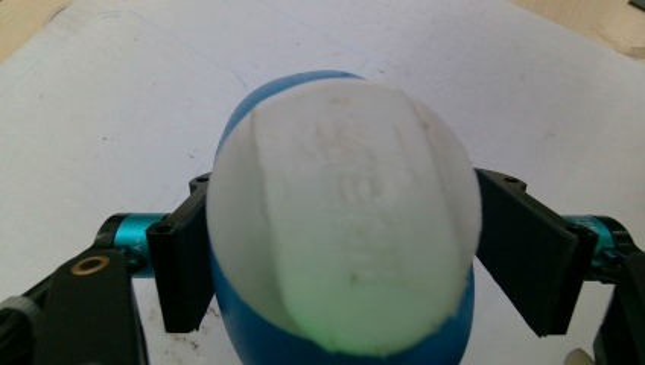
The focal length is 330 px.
How far does the point at (594, 128) lie from the point of view of this shot? Use centimetres. Answer: 24.5 centimeters
Identify whichever of the point at (581, 321) and the point at (557, 133) lies farther from the camera. Answer: The point at (557, 133)
Please tell me the depth of the point at (590, 206) as seen from the camera. Use centimetres. Answer: 22.7 centimeters
Can you measure the point at (610, 207) to the point at (594, 128)? Use centimetres. Answer: 6.1 centimeters
Roughly how far is the point at (590, 206) from the point at (2, 262) in the actual scene? Use centimetres. Answer: 40.5 centimeters
I need the actual distance from the point at (557, 133) to the point at (581, 321), not the on-screen one. Use centimetres. Answer: 13.1 centimeters
Tell me how far into the scene the point at (2, 262) sits, measured from the camera. Use centimetres. Answer: 22.3 centimeters
closer one? the point at (610, 207) / the point at (446, 28) Answer: The point at (610, 207)
